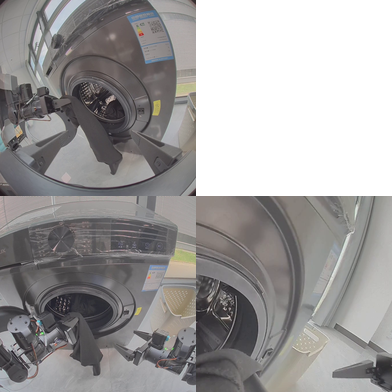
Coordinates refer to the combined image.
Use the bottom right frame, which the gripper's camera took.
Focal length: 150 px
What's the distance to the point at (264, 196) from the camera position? 0.111 metres
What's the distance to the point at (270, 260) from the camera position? 0.161 metres
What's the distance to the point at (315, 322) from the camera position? 2.237 metres
